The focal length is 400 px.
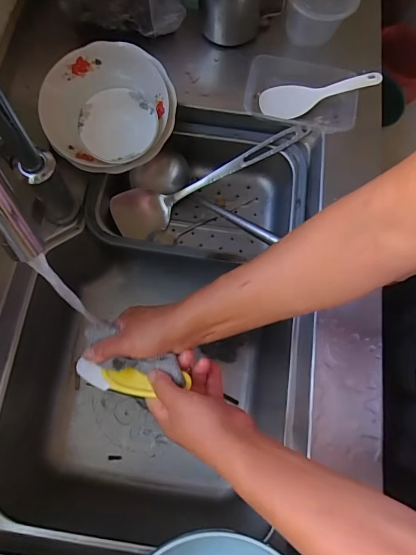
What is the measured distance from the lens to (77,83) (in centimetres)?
58.8

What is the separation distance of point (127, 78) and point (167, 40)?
0.116 m

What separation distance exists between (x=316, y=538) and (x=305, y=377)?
1.189 ft

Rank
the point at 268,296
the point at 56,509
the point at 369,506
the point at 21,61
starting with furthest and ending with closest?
the point at 21,61
the point at 56,509
the point at 268,296
the point at 369,506

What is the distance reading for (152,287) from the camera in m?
0.768

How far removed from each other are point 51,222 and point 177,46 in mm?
361

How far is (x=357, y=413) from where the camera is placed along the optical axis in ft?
1.664

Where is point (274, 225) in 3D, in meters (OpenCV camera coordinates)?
(0.116, -0.093, 0.698)

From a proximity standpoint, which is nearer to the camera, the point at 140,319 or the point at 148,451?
the point at 140,319

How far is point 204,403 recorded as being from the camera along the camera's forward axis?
1.259ft

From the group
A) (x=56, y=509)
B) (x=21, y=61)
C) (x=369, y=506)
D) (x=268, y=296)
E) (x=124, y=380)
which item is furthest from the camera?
(x=21, y=61)

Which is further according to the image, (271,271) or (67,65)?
(67,65)

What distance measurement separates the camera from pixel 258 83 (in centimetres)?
62.9

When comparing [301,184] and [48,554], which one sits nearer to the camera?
[48,554]

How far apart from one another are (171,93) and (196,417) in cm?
45.7

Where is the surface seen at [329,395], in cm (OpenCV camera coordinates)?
(15.1, 14.6, 51.0)

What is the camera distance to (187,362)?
43.4 centimetres

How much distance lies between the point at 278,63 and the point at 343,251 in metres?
0.413

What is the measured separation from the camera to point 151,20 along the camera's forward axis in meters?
0.600

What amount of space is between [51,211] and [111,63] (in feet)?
0.805

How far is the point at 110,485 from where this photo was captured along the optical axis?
635mm

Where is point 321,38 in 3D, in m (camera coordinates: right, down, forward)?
(0.202, -0.427, 0.696)

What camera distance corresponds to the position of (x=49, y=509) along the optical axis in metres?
0.561
